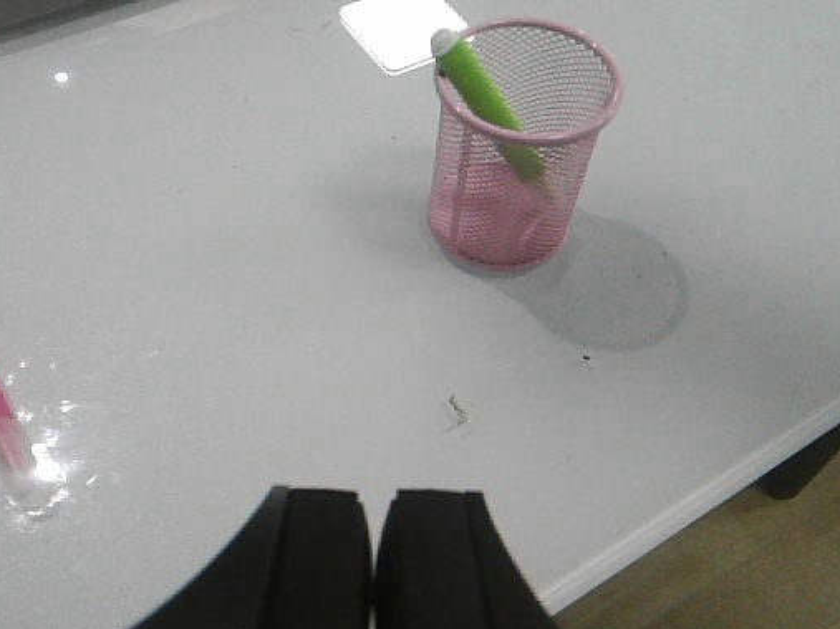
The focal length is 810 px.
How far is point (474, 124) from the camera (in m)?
0.365
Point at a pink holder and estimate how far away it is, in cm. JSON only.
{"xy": [501, 222], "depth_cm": 41.6}
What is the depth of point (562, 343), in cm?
42.5
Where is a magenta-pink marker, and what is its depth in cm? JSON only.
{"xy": [4, 431], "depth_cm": 38.2}
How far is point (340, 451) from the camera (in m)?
0.388
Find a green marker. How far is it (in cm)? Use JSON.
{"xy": [456, 58], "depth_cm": 37.2}
